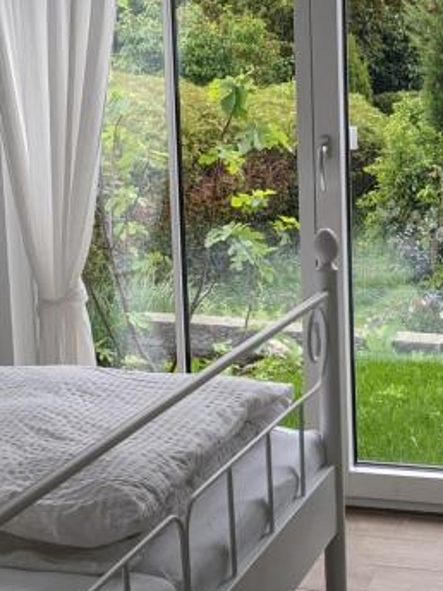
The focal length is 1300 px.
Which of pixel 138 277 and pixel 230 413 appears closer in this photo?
pixel 230 413

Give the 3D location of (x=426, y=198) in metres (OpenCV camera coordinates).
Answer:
(0.57, -0.27, 3.57)

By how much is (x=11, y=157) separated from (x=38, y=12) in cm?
41

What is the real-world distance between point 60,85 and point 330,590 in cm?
155

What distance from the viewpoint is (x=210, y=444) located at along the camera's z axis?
2290 millimetres

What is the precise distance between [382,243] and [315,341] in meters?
0.89

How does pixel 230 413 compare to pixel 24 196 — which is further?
pixel 24 196

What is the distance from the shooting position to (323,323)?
2812mm

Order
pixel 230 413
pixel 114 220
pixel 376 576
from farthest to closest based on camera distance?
pixel 114 220 → pixel 376 576 → pixel 230 413

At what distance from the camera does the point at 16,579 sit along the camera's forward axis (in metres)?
1.94

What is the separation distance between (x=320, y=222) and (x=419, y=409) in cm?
60

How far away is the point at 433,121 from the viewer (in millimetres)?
3518

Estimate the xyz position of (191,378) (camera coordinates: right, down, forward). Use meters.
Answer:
(-0.05, 0.14, 2.25)

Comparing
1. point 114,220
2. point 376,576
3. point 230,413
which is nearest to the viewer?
point 230,413

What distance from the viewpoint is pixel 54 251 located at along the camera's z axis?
3.68 m

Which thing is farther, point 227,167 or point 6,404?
point 227,167

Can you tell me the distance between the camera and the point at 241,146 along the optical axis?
374 centimetres

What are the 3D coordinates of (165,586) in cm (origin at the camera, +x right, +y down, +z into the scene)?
(-9, 44, 200)

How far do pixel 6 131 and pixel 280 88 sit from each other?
2.58ft

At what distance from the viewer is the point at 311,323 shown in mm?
2818

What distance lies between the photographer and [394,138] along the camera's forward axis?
357cm

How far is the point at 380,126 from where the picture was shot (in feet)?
11.7

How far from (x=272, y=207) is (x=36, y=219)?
2.22 feet
